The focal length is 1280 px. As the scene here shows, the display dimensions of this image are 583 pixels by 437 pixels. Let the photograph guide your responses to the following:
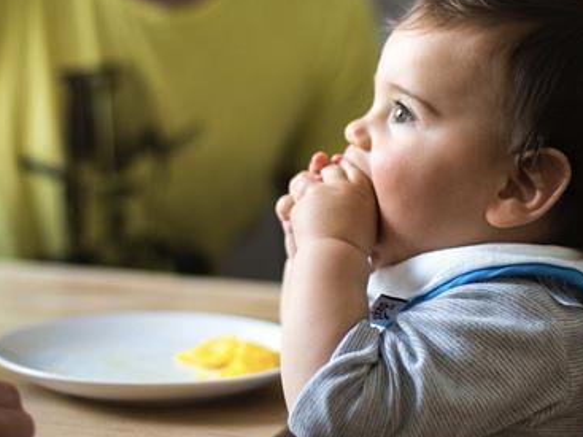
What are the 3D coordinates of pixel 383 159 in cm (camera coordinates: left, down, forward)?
(-7, -4, 92)

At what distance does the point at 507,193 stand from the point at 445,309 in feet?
0.37

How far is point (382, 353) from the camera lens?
0.83 metres

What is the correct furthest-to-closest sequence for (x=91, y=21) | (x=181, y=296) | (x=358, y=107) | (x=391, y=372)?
(x=91, y=21)
(x=181, y=296)
(x=358, y=107)
(x=391, y=372)

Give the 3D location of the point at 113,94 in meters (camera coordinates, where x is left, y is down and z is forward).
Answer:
(0.26, -0.18, 1.87)

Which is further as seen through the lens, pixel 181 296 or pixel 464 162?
pixel 181 296

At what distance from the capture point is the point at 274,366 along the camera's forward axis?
3.49 feet

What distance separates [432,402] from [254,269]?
2.20 m

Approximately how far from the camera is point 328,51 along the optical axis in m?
1.95

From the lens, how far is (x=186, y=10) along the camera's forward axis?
1.89m

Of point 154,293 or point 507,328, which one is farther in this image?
point 154,293

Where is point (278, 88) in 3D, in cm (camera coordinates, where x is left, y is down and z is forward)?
(2, -20, 193)

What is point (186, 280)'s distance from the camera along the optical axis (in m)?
1.46

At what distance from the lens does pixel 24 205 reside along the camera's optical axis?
1.87 meters

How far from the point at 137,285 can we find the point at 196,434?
0.52 meters

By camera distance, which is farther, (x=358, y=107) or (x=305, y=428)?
(x=358, y=107)

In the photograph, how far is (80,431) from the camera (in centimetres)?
93

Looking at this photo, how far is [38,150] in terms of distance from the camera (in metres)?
1.85

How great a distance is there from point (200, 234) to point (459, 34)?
43.3 inches

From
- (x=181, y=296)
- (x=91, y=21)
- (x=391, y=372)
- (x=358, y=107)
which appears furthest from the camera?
(x=91, y=21)

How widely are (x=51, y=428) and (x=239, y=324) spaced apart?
29 cm

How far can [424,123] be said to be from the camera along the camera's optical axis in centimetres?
91

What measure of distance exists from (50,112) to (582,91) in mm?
1113
